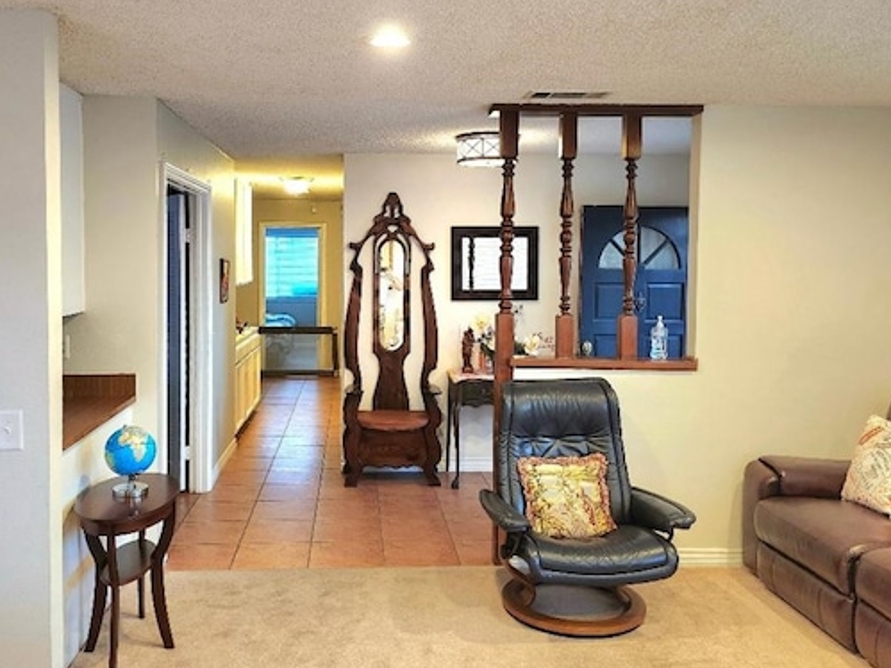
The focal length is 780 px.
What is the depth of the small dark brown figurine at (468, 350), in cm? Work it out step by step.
Edge pixels: (469, 327), (467, 373)
Physical size ≈ 35.9 cm
Apparent size = √((469 − 467)² + (373 − 327)²) = 46 px
Depth = focal length × physical size ÷ apparent size = 780 × 35.9 ÷ 46 = 608.7 cm
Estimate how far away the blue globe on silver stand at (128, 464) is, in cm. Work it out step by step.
Edge pixels: (130, 424), (130, 499)
Physical size ≈ 29.6 cm
Apparent size = 499 − 424 = 75 px
Depth = focal length × physical size ÷ apparent size = 780 × 29.6 ÷ 75 = 307.8 cm
